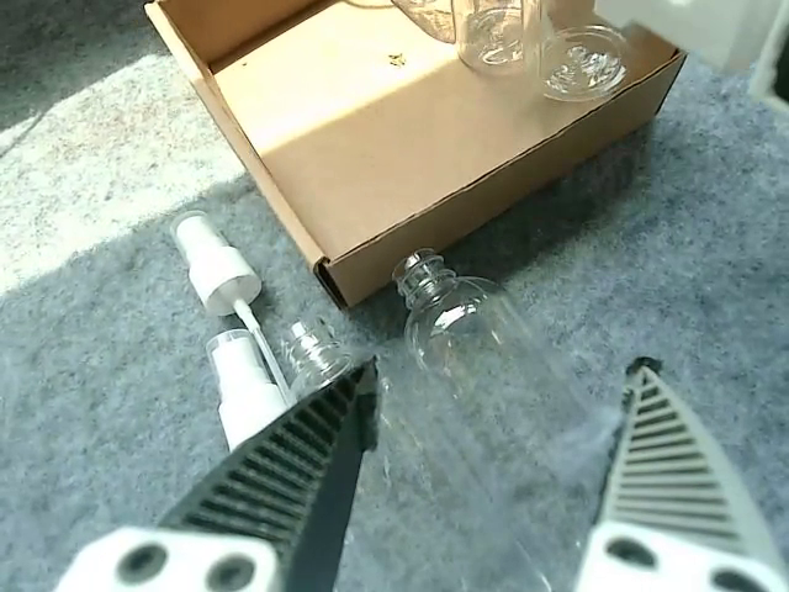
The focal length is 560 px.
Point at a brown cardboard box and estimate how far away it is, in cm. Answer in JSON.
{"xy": [382, 148], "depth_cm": 23.8}
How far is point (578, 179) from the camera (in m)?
0.220
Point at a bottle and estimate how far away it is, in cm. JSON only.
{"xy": [502, 401], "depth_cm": 19.4}
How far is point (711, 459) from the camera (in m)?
0.092
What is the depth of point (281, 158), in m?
0.243
